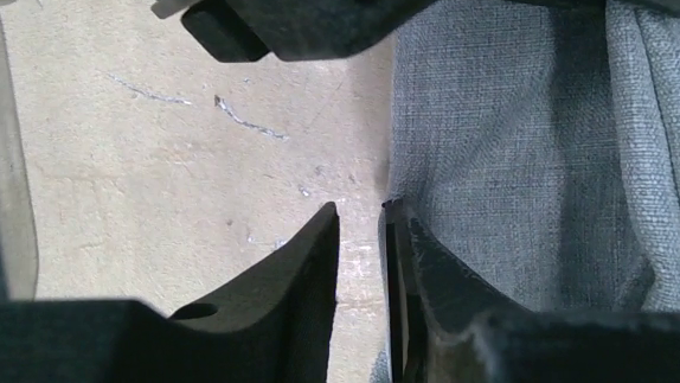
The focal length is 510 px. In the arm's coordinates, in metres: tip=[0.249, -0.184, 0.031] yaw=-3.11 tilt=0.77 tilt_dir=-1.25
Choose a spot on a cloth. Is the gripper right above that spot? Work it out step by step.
Cloth: at (585, 116)
Where the gripper would land: (390, 196)
Offset right in the picture ≈ 0.060 m
Offset up in the picture ≈ 0.028 m
Picture right, in the arm's axes = (cos(yaw), sin(yaw)) = (cos(-3.11), sin(-3.11)) = (-1.000, -0.032)
Picture up, in the arm's axes = (-sin(yaw), cos(yaw)) = (0.032, -1.000)
Move = offset right × picture right + offset up × picture up = 0.060 × (-1.000, -0.032) + 0.028 × (0.032, -1.000) = (-0.059, -0.030) m
Target = tip + move = (0.249, -0.184) + (-0.059, -0.030) = (0.190, -0.214) m
Length of the move = √((-0.059)² + (-0.030)²) = 0.066 m
Lined up (within 0.02 m)? 0.066 ≥ 0.02, so no
